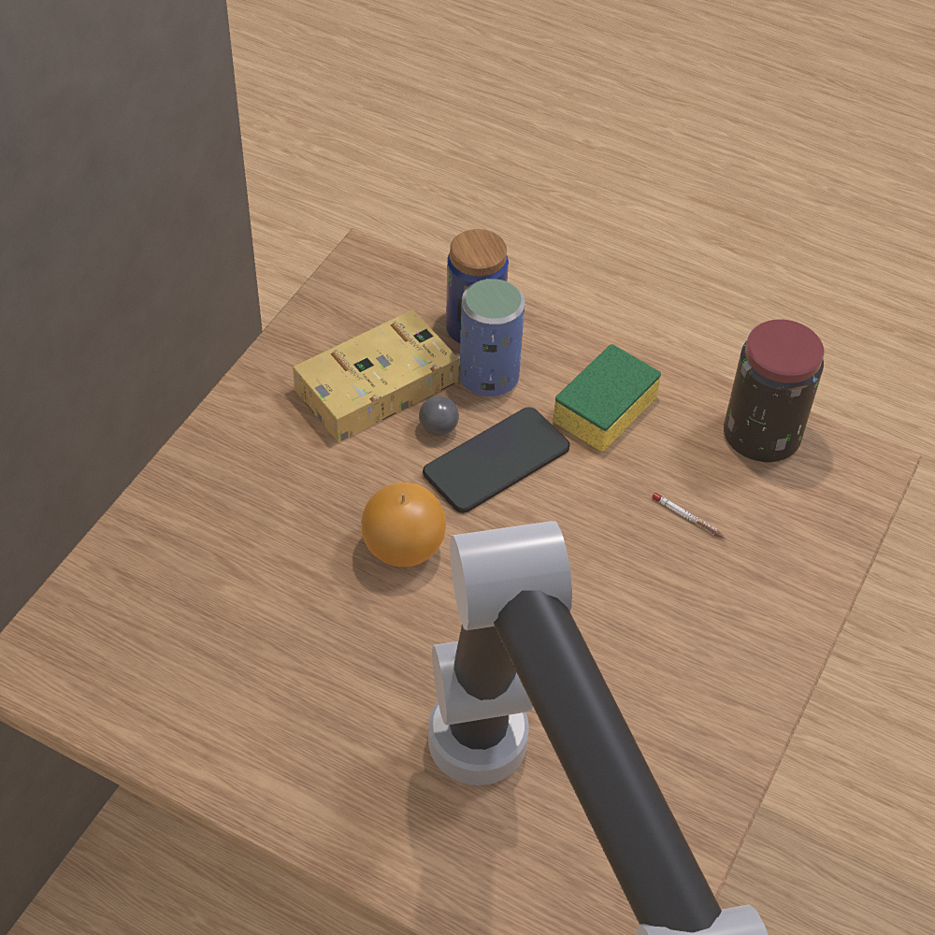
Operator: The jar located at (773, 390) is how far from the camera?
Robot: From the viewpoint of this photo, the jar located at (773, 390) is 157 cm away.
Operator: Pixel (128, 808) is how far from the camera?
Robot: From the viewpoint of this photo, pixel (128, 808) is 228 cm away.
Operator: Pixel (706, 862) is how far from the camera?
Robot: From the viewpoint of this photo, pixel (706, 862) is 138 cm away.
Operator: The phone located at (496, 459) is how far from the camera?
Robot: From the viewpoint of this photo, the phone located at (496, 459) is 165 cm away.
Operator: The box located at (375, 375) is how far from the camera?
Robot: From the viewpoint of this photo, the box located at (375, 375) is 167 cm away.
